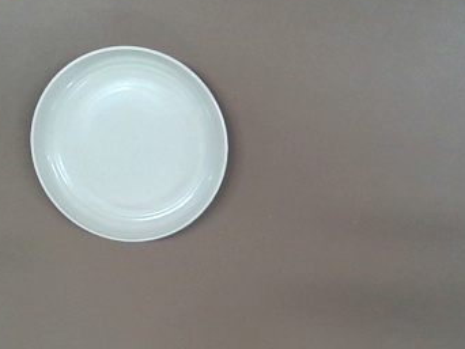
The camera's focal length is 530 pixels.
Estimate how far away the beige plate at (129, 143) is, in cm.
53.8
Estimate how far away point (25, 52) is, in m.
0.528
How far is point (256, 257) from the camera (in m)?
0.589
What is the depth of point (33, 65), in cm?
53.2
